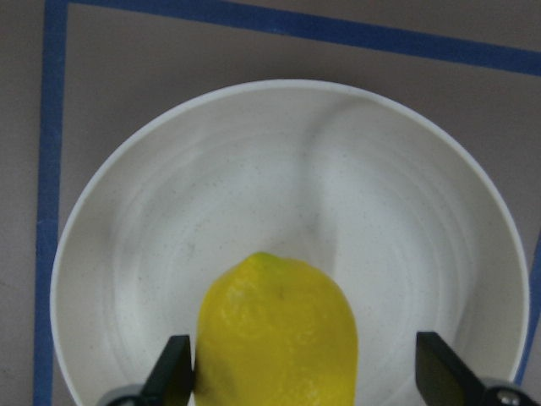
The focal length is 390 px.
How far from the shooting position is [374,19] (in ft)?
0.54

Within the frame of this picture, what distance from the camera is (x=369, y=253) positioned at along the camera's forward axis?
0.18 m

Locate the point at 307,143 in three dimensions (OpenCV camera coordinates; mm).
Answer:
(15, -26, 170)

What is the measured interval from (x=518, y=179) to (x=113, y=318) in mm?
196

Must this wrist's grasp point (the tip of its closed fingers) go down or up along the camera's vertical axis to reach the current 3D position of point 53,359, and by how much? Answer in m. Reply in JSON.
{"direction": "down", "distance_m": 0.021}

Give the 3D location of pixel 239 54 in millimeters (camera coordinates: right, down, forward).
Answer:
(-14, -64, 169)

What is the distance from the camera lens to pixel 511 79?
0.17 metres

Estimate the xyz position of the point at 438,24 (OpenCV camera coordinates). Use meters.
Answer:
(0.070, -0.075, 0.165)

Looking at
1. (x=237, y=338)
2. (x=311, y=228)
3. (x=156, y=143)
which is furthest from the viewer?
(x=311, y=228)

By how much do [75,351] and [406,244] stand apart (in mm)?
153

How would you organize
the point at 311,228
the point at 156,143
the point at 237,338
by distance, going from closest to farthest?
the point at 237,338, the point at 156,143, the point at 311,228

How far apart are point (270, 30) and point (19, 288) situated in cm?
17.0

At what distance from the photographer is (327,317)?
0.431ft

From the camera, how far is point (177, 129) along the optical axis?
15.4 cm

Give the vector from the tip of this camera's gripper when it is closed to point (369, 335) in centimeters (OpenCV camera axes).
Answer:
(3.5, 0.6, 2.9)

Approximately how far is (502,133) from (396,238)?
0.07 m

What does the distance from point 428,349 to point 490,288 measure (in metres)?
0.06

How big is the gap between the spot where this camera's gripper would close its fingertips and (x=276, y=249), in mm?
43

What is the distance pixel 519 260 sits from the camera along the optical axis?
0.16 m

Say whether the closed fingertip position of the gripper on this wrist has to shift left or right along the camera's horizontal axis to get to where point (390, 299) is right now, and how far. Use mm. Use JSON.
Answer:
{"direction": "right", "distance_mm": 44}

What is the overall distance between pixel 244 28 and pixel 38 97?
96 millimetres

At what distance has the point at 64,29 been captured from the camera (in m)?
0.17

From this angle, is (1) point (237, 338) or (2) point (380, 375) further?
(2) point (380, 375)

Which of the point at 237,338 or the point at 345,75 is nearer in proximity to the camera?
the point at 237,338

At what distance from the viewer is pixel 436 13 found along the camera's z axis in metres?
0.17

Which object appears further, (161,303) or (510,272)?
(161,303)

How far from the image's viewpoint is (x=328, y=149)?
170 mm
